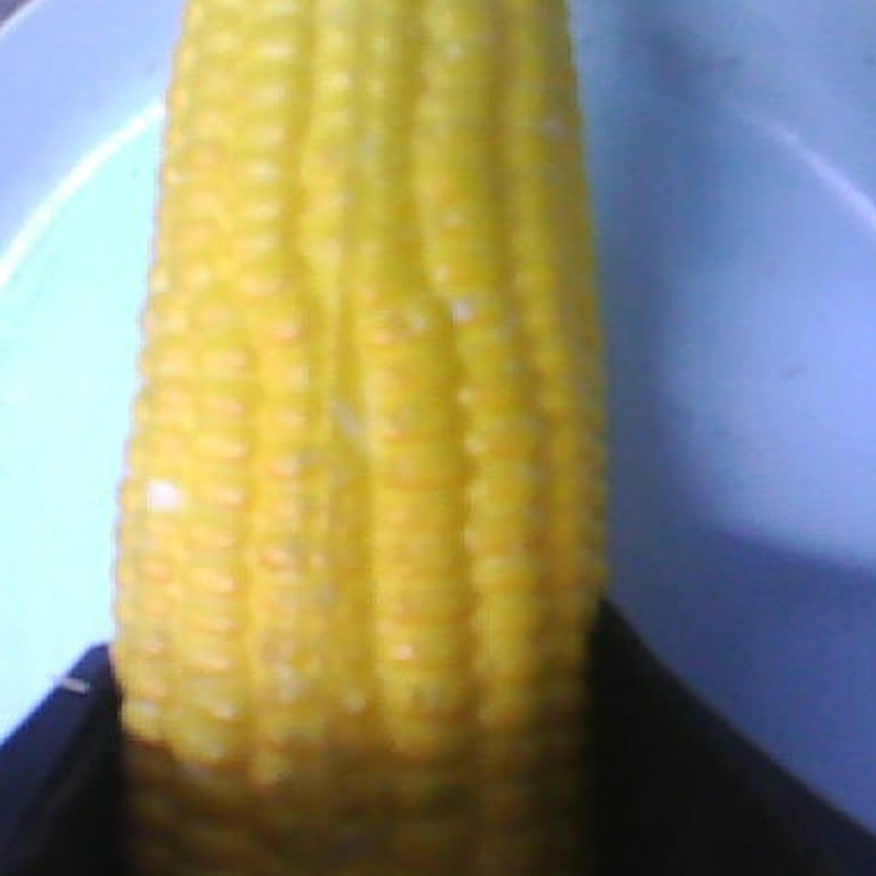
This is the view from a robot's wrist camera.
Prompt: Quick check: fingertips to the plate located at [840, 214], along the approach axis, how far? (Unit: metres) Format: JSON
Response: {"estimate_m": 0.026}

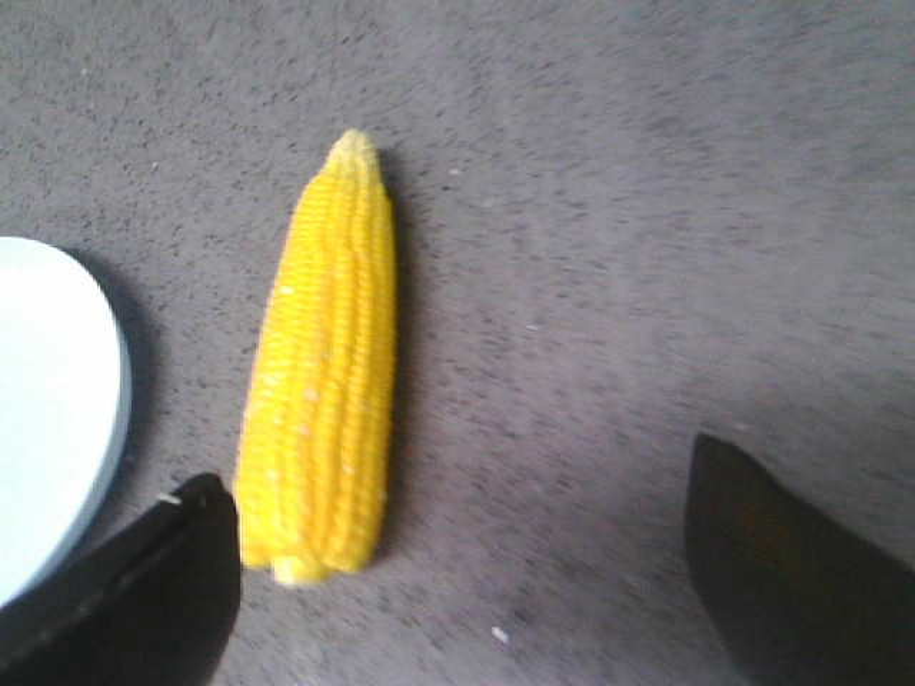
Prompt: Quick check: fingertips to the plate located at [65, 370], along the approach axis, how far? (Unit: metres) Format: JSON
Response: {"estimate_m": 0.194}

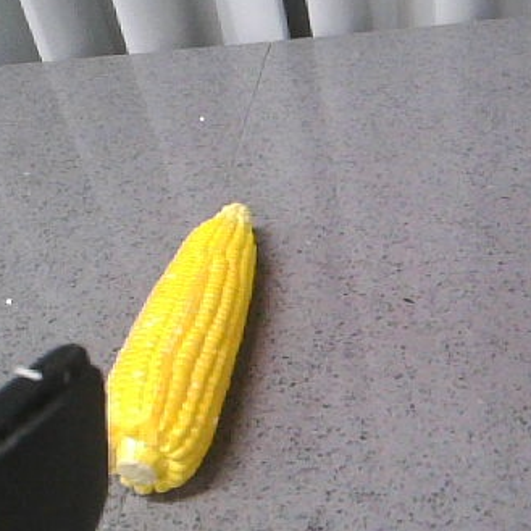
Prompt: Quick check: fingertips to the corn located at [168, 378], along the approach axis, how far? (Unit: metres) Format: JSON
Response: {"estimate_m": 0.184}

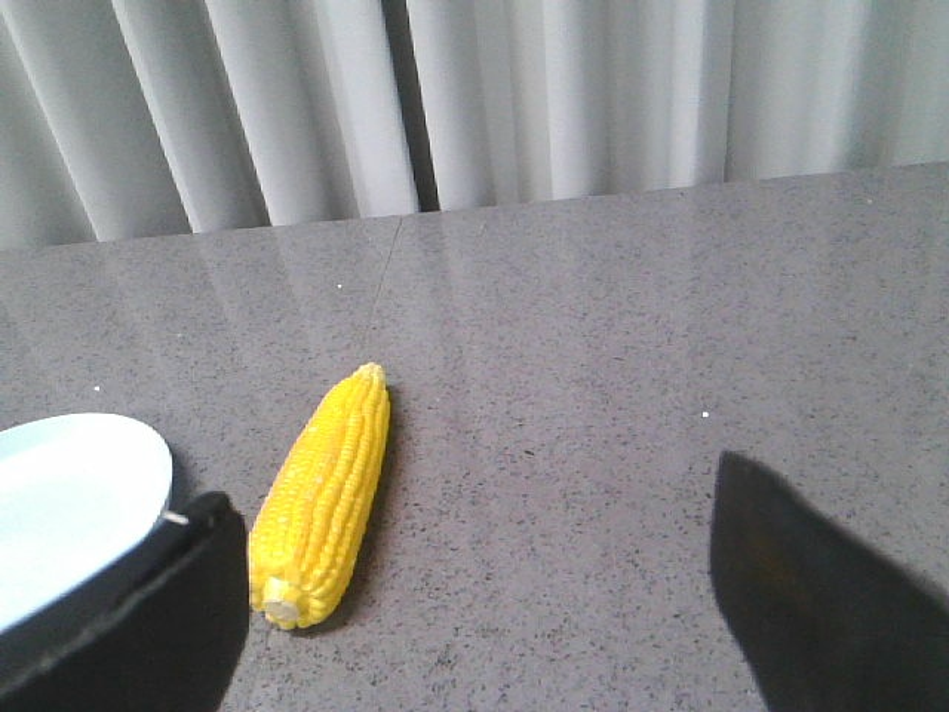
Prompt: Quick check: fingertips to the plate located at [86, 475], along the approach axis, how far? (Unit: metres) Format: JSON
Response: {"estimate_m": 0.292}

